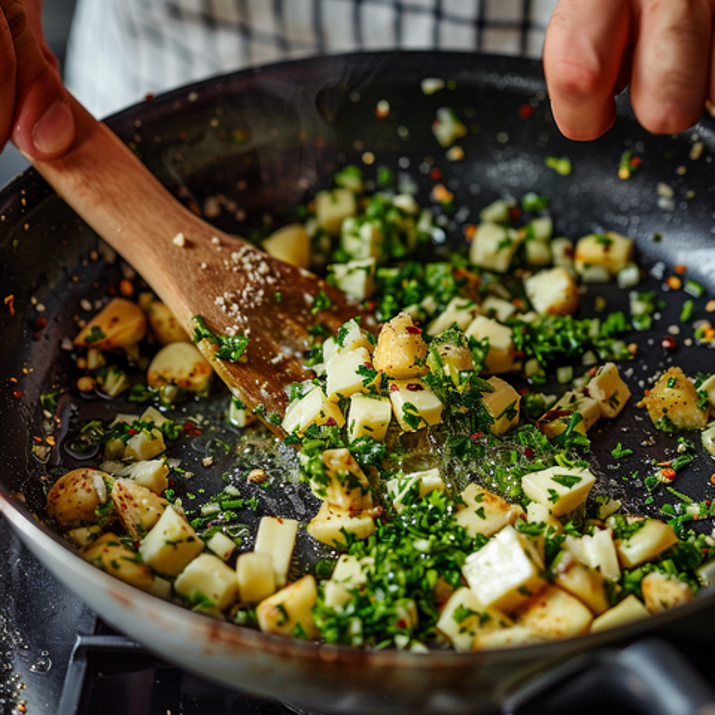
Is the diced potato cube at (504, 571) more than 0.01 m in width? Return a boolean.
True
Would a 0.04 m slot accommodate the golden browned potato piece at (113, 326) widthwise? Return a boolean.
True
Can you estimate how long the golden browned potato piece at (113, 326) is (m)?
0.028 m.
